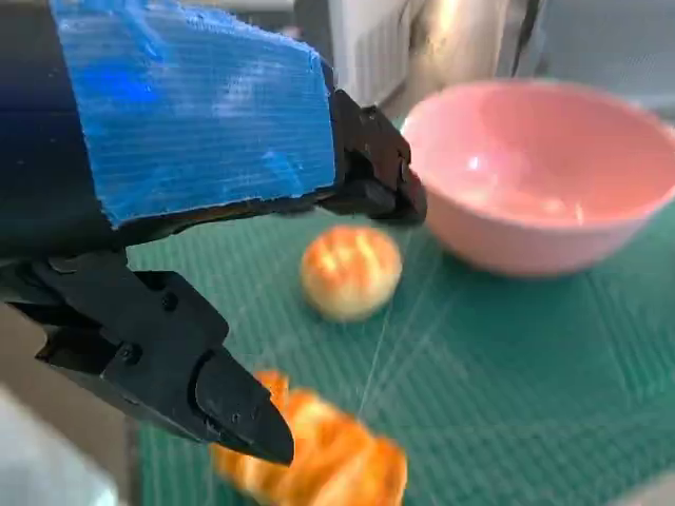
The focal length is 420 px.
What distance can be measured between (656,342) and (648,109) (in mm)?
1003

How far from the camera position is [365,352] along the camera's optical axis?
29.7cm

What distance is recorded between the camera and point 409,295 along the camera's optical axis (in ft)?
1.08

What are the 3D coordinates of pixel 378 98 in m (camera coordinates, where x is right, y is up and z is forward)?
(0.206, 0.774, 2.032)

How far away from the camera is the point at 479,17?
2.90 metres

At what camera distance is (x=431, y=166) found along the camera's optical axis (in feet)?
1.21

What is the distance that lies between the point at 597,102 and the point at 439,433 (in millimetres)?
304

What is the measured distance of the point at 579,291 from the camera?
31.9 centimetres

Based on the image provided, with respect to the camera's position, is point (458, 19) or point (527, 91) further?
point (458, 19)

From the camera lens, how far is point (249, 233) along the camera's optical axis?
0.40 meters

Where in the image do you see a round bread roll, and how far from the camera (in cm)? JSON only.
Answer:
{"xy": [350, 273], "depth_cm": 29.6}

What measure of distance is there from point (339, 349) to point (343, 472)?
110mm

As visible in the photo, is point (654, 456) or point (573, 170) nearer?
point (654, 456)

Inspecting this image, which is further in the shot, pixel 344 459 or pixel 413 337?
pixel 413 337

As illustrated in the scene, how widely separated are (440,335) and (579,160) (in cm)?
21.3

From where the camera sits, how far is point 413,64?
2.44 metres

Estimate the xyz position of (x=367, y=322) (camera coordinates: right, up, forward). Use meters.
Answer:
(0.024, -0.051, 0.315)

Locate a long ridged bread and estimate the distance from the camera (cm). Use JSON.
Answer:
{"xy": [316, 453], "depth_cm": 20.4}

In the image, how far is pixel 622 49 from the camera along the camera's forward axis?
956 mm
